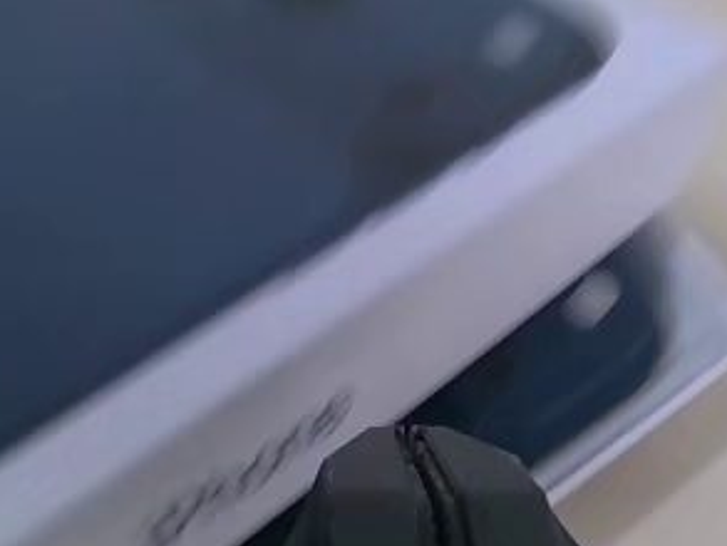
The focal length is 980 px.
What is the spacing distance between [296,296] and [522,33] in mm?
52

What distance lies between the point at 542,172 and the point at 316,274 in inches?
1.17

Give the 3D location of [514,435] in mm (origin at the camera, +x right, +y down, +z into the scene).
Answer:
(21, 22, 134)

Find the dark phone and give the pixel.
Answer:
[547, 351]

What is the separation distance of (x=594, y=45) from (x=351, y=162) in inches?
1.50

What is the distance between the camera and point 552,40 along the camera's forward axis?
0.13 m

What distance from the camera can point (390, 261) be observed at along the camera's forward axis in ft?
0.34

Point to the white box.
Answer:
(703, 351)

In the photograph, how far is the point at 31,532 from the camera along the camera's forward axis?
0.08m

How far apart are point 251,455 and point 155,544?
0.043 feet

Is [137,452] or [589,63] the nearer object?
[137,452]

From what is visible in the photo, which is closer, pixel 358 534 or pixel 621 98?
pixel 358 534

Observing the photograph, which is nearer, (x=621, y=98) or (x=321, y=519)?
(x=321, y=519)

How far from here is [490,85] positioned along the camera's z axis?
0.12m

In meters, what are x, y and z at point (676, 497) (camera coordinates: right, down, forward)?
(0.043, 0.031, 0.134)

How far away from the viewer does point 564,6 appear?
0.442ft

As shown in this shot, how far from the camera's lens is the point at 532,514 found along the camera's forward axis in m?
0.07

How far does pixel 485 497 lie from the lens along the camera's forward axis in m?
0.07

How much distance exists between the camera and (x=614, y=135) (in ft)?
0.39
